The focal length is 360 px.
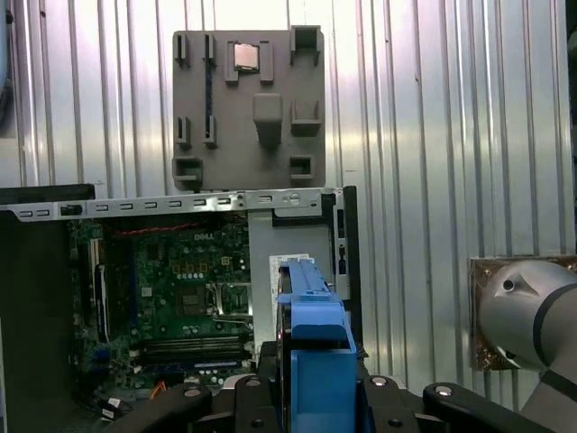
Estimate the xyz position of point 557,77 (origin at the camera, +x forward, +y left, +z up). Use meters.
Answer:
(0.510, -0.391, 0.207)

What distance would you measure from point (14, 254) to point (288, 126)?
0.348 metres

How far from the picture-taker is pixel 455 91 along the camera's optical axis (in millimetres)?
505

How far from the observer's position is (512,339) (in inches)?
17.54

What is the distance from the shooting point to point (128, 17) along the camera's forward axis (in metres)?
0.494

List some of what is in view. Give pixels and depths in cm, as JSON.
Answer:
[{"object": "motherboard", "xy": [170, 288], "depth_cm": 47.9}]

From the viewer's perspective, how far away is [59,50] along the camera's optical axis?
49.1 cm

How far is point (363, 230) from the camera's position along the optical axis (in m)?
0.504

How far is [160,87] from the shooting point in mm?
495

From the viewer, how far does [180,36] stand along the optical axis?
470 mm

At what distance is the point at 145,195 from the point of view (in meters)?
0.497

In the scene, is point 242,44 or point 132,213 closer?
point 132,213

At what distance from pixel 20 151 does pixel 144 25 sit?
9.72 inches

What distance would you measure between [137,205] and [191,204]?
0.160ft

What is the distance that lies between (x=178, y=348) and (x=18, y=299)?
0.196 metres

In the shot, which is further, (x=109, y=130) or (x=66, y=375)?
(x=109, y=130)

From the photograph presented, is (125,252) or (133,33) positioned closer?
(125,252)

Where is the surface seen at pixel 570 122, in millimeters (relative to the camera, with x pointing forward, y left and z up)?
(511, -410, 142)
